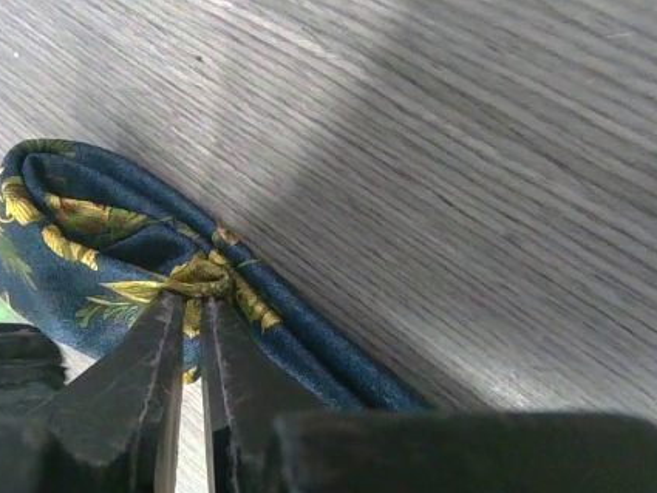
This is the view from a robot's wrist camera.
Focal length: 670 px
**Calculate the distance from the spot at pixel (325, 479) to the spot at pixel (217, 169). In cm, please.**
11.0cm

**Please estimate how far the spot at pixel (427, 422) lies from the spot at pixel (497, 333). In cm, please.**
8.4cm

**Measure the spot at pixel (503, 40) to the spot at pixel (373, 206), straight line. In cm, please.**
3.7cm

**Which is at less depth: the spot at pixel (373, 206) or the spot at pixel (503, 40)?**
the spot at pixel (503, 40)

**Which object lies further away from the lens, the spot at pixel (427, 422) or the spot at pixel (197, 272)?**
the spot at pixel (197, 272)

